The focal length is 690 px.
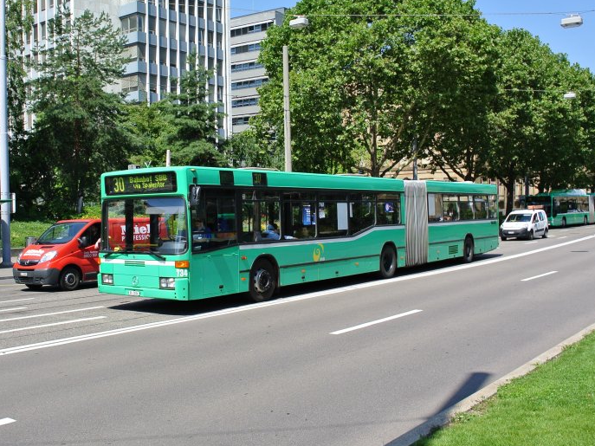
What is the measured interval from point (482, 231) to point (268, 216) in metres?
13.3

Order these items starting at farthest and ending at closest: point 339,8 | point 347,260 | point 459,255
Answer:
1. point 339,8
2. point 459,255
3. point 347,260

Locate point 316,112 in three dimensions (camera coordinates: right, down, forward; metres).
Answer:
(0.99, -5.86, 36.62)

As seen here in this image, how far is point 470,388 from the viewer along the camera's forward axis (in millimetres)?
7786

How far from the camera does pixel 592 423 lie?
582cm

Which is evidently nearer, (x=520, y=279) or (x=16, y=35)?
(x=520, y=279)

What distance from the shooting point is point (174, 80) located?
47.0 metres

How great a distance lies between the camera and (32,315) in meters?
13.5

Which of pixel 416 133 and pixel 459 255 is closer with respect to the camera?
pixel 459 255

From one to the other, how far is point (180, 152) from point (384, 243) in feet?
69.9

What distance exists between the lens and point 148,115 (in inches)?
2179

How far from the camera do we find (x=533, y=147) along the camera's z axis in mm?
56305

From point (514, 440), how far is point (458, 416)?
32.7 inches

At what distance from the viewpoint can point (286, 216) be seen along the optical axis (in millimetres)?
16089

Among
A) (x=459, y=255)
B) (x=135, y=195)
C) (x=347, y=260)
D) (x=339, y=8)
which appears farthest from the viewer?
(x=339, y=8)

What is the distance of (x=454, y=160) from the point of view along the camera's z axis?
55.5m

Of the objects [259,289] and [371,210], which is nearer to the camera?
[259,289]

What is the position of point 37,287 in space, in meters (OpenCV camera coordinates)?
(-7.65, 1.89, 19.74)

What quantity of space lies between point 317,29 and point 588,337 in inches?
1277

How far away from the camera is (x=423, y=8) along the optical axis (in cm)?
3720

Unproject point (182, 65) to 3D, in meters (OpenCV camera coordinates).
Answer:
(-12.95, -17.72, 76.74)

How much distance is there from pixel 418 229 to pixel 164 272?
1088cm

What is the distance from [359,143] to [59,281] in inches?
1037
